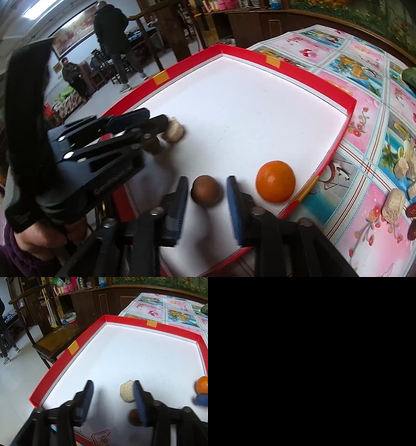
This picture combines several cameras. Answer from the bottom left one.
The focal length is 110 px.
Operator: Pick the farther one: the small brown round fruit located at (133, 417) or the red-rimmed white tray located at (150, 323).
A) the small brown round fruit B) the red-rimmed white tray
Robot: B
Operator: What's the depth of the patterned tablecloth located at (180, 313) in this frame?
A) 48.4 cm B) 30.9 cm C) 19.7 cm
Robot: B
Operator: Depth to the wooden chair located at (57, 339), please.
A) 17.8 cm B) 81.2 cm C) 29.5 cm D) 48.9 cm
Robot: B
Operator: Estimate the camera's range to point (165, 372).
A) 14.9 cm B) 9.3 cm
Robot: A
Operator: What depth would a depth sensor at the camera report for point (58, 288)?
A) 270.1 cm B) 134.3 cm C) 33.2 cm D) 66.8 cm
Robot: B
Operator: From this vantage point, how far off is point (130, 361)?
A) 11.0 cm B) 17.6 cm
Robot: B
